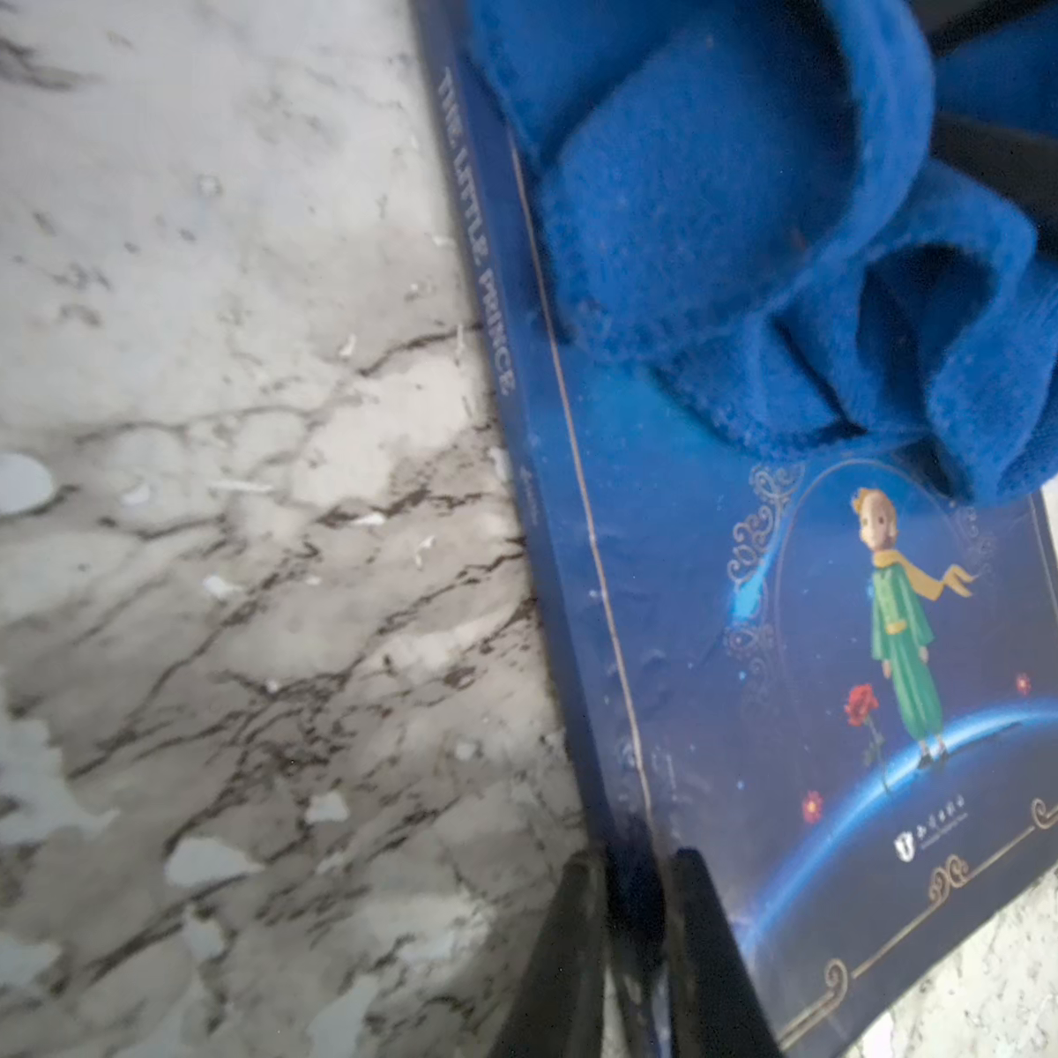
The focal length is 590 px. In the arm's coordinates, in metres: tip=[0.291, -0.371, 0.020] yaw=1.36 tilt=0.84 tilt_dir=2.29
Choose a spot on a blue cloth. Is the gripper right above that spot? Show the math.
Blue cloth: pixel (817, 328)
Spot straight below the gripper: (619, 868)
Offset right in the image: about 0.028 m
Offset up in the image: about 0.086 m
Image right, in the arm's axes = (cos(yaw), sin(yaw)) = (cos(1.36), sin(1.36)) = (0.209, 0.978)
Image up, in the arm's axes = (-sin(yaw), cos(yaw)) = (-0.978, 0.209)
Move = offset right * image right + offset up * image up = 0.028 * (0.209, 0.978) + 0.086 * (-0.978, 0.209) = (-0.078, 0.045) m
New position = tip + move = (0.291, -0.371) + (-0.078, 0.045) = (0.213, -0.326) m
Length of the move = sqrt((-0.078)^2 + 0.045^2) = 0.090 m
Lined up (within 0.02 m)? 0.090 >= 0.02, so no
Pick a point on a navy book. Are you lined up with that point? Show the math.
Navy book: pixel (829, 714)
Spot straight below the gripper: (619, 868)
Offset right in the image: about 0.052 m
Offset up in the image: about 0.019 m
Image right, in the arm's axes = (cos(yaw), sin(yaw)) = (cos(1.36), sin(1.36)) = (0.209, 0.978)
Image up, in the arm's axes = (-sin(yaw), cos(yaw)) = (-0.978, 0.209)
Move = offset right * image right + offset up * image up = 0.052 * (0.209, 0.978) + 0.019 * (-0.978, 0.209) = (-0.008, 0.055) m
New position = tip + move = (0.291, -0.371) + (-0.008, 0.055) = (0.283, -0.316) m
Length of the move = sqrt((-0.008)^2 + 0.055^2) = 0.056 m
Lined up (within 0.02 m)? 0.056 >= 0.02, so no
